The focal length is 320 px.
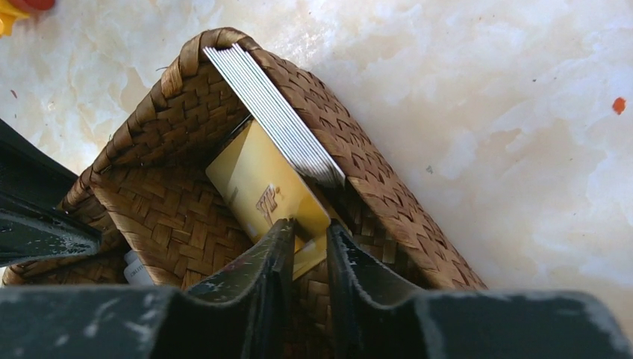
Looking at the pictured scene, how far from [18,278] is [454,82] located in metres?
0.248

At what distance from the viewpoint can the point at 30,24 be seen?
251 millimetres

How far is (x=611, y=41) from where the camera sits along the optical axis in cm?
14.5

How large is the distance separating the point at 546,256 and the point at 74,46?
1.107 ft

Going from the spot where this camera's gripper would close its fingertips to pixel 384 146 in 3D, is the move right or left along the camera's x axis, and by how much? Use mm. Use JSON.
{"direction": "right", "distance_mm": 41}

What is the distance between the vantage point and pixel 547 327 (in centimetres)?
3.1

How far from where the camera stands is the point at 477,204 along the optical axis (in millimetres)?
167

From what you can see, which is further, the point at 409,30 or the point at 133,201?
the point at 409,30

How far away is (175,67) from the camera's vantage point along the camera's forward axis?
0.398 feet

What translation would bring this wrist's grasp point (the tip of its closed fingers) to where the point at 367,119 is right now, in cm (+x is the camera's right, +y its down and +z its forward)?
(3.2, -5.5, 3.1)

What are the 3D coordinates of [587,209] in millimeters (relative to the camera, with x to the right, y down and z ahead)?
(130, 13, 153)

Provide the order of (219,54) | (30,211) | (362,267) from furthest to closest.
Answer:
(30,211)
(219,54)
(362,267)

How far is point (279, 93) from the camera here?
4.22 inches

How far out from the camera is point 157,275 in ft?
0.443

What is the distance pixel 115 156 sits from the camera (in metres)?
0.139

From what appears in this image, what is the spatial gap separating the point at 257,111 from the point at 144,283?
0.174 m

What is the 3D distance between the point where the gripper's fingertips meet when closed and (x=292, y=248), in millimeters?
21

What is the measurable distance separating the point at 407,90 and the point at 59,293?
0.169 metres

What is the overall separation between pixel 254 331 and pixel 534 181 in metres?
0.160

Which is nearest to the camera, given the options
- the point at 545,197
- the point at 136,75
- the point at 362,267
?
the point at 362,267

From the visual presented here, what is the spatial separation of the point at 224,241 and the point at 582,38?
0.204 metres

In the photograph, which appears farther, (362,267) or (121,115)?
(121,115)

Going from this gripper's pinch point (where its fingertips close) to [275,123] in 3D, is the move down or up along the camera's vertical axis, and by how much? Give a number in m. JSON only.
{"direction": "up", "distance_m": 0.040}

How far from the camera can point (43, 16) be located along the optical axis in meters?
0.245

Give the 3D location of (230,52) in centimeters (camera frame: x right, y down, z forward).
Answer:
(-3.0, -4.4, 11.1)

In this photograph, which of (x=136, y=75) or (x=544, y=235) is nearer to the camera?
(x=544, y=235)

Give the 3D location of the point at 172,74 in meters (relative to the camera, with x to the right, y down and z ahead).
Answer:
(-0.055, -0.041, 0.122)
